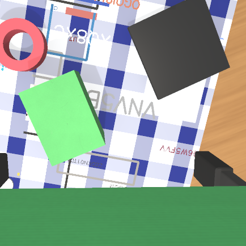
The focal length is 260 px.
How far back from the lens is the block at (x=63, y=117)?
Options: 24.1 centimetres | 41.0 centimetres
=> 24.1 centimetres
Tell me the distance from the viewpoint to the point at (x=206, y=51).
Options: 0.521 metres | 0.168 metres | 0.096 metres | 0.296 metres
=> 0.296 metres
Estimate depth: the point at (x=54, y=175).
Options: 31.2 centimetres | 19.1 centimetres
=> 31.2 centimetres
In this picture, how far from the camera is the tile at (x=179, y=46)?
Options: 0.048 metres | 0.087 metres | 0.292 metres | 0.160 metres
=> 0.292 metres
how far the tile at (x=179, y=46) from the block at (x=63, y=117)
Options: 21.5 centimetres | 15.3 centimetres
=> 15.3 centimetres
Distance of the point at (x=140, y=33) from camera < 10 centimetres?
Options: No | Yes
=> No
